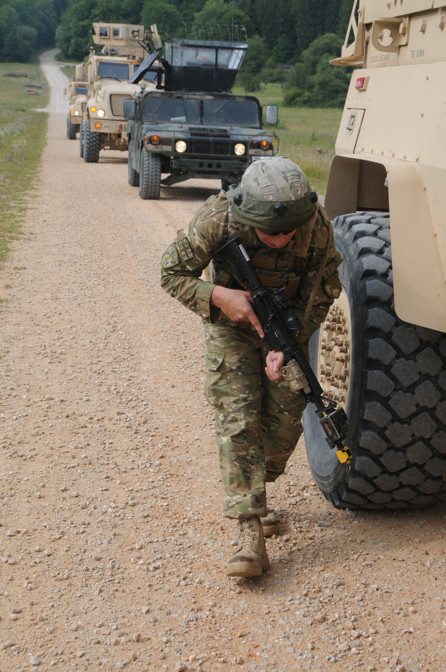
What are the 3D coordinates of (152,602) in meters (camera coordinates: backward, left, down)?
(-2.47, 0.23, 0.88)

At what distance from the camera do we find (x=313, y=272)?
8.80 ft

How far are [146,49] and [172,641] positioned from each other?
13.4 metres

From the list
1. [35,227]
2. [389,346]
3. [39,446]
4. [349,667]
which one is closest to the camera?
[349,667]

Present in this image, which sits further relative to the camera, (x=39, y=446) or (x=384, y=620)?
(x=39, y=446)

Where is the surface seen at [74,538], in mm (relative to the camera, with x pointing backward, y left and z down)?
(-2865, 570, 777)

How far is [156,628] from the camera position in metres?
2.34

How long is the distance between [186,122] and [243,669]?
416 inches

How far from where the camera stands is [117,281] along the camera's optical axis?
267 inches

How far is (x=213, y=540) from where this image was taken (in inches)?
113

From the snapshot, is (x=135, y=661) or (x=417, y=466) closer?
(x=135, y=661)

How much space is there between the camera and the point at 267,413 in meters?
2.82

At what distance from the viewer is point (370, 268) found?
267cm

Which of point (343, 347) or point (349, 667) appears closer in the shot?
point (349, 667)

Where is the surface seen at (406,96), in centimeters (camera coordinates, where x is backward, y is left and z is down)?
(-267, -66, -86)

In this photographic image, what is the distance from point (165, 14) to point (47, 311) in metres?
76.3

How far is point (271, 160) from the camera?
8.18 feet

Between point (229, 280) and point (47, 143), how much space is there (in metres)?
20.6

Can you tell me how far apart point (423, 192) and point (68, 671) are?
1.79m

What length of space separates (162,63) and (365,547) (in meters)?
11.9

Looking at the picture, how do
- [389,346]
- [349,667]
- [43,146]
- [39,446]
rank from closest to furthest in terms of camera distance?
[349,667], [389,346], [39,446], [43,146]

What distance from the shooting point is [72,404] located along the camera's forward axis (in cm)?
413

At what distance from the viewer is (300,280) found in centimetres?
272
